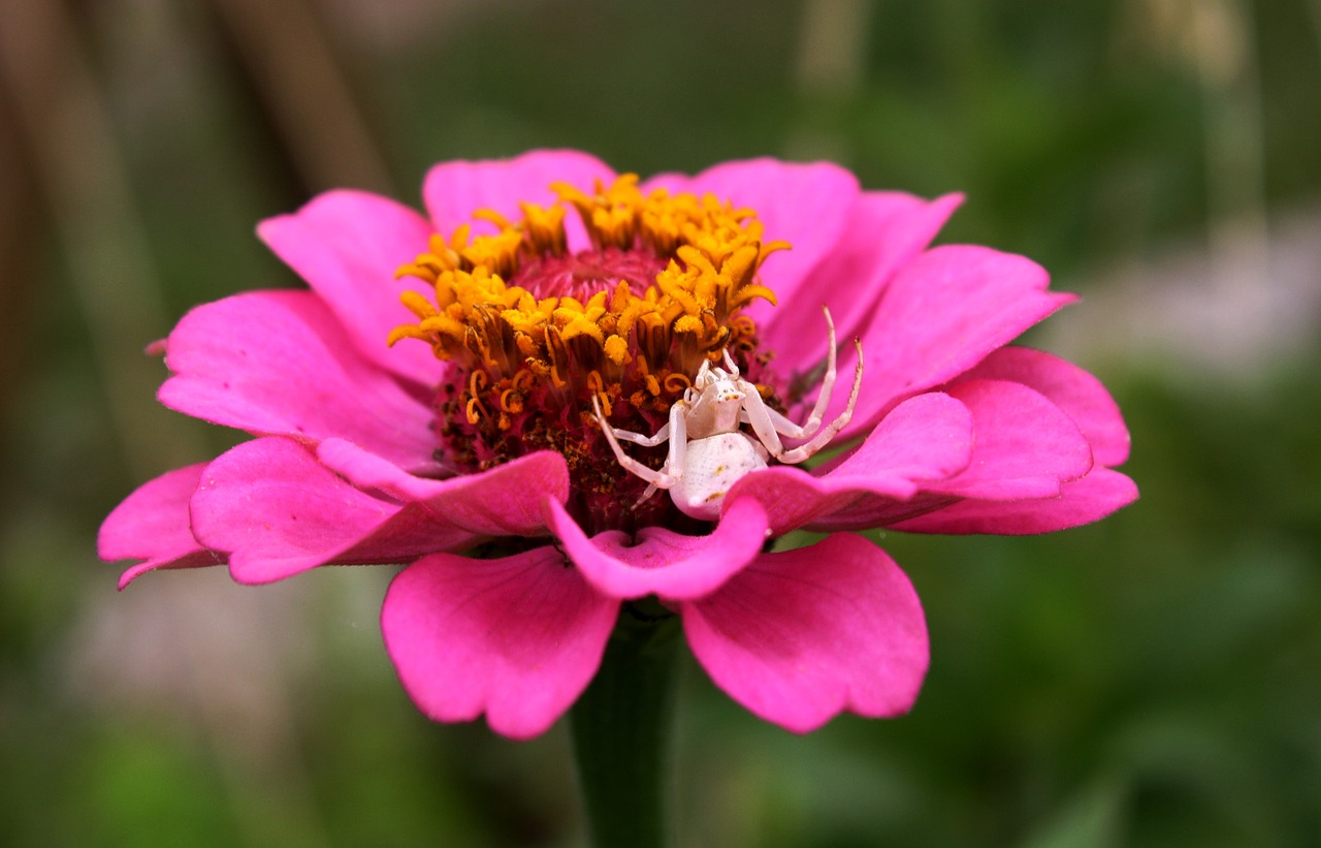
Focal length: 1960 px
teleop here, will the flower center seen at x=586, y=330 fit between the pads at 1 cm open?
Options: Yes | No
No
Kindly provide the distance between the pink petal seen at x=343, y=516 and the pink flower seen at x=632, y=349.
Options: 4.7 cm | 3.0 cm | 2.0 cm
2.0 cm
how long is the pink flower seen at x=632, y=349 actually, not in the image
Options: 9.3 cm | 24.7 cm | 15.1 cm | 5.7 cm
5.7 cm
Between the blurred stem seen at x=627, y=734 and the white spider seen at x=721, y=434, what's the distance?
1.8 cm
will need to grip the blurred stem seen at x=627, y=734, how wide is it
0.5 cm
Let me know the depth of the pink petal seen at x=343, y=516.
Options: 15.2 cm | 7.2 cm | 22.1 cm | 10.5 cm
10.5 cm
